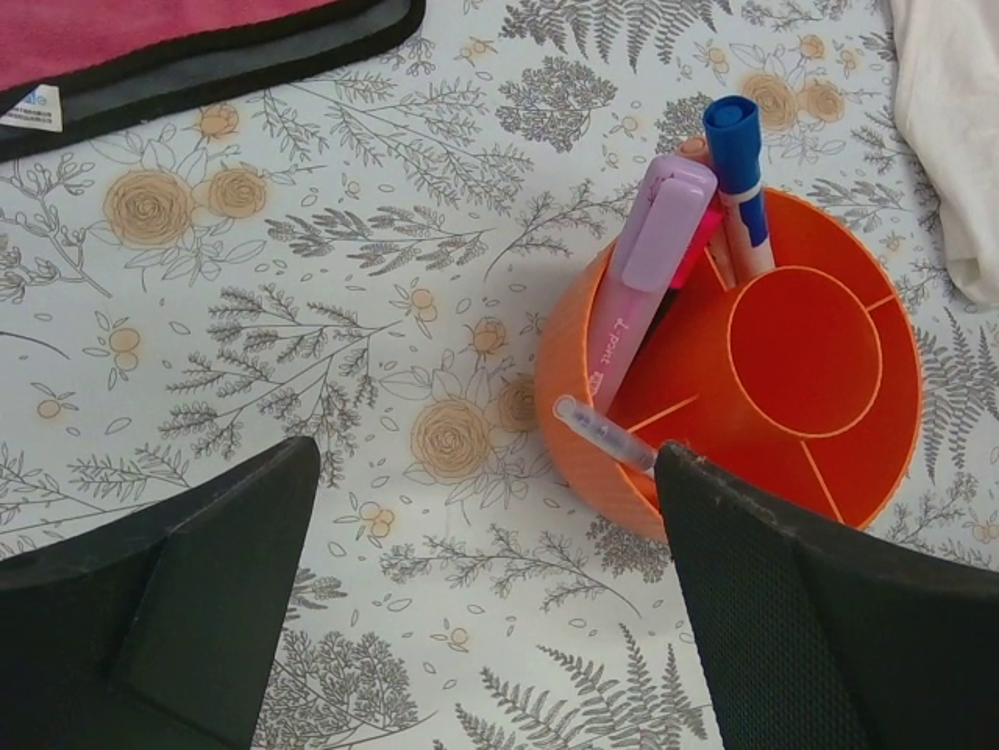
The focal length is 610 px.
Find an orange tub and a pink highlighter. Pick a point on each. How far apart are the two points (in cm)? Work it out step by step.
Orange tub: pixel (785, 374), depth ≈ 25.0 cm
Pink highlighter: pixel (678, 188), depth ≈ 19.9 cm
Offset across the image ≈ 8.5 cm
Depth offset = 25.0 - 19.9 = 5.1 cm
Straight-line distance = sqrt(offset across the image^2 + depth offset^2) = sqrt(8.5^2 + 5.1^2) = 9.9 cm
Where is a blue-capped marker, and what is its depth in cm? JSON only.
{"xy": [734, 133], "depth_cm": 19.3}
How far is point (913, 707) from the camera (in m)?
0.061
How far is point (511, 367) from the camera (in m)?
0.314
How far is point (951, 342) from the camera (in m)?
0.375
